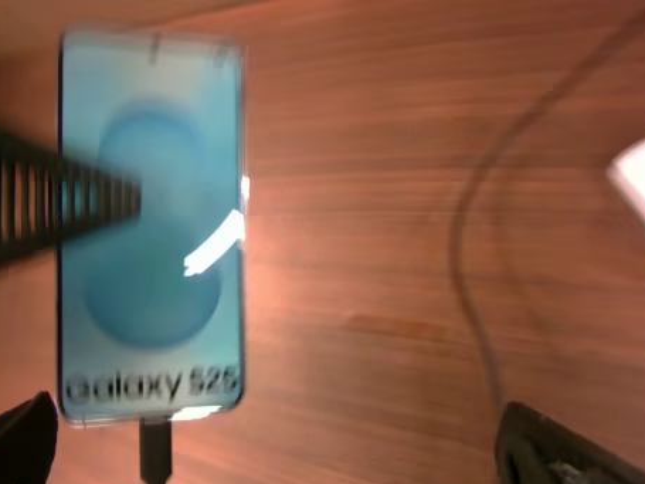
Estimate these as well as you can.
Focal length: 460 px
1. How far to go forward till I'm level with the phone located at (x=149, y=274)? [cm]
around 8.6 centimetres
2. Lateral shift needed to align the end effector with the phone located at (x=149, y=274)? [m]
left 0.049 metres
